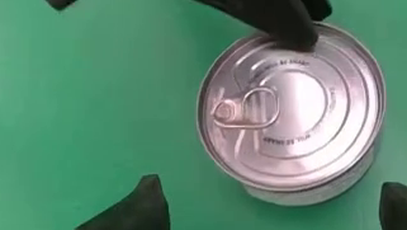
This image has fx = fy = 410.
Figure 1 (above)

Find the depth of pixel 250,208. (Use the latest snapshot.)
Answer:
20.4 centimetres
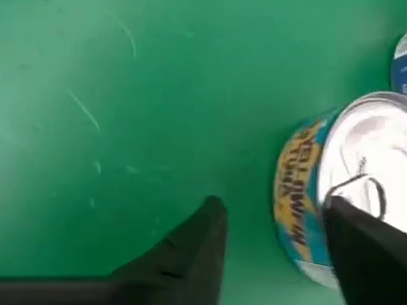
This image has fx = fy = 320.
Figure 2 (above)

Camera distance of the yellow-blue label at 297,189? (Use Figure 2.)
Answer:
12.1 centimetres
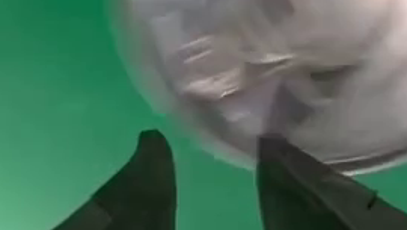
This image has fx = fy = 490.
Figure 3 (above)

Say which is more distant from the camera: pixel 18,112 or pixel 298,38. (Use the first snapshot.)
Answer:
pixel 18,112
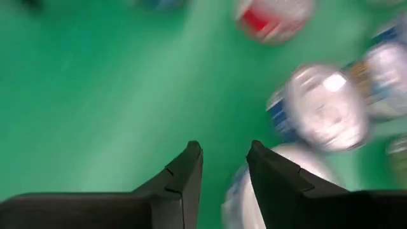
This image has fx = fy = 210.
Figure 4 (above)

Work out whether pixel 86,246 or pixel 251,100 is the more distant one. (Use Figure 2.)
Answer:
pixel 251,100
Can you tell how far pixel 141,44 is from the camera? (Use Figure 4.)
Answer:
19.5 centimetres
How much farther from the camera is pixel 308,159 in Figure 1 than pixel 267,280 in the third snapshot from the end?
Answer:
3.4 centimetres
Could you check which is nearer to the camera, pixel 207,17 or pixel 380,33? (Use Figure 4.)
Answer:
pixel 207,17
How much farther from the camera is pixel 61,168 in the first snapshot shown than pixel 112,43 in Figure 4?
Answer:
6.6 centimetres
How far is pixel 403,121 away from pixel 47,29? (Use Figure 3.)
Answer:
10.4 centimetres
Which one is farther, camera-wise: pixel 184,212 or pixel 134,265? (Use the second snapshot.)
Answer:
pixel 184,212
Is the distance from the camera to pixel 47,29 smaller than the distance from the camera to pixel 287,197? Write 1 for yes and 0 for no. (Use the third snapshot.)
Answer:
0
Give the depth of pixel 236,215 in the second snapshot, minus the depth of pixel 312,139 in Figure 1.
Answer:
-3.8 centimetres
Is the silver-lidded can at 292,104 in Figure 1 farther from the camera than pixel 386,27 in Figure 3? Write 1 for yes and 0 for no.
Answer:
1
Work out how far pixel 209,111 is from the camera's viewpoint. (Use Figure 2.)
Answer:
13.2 centimetres
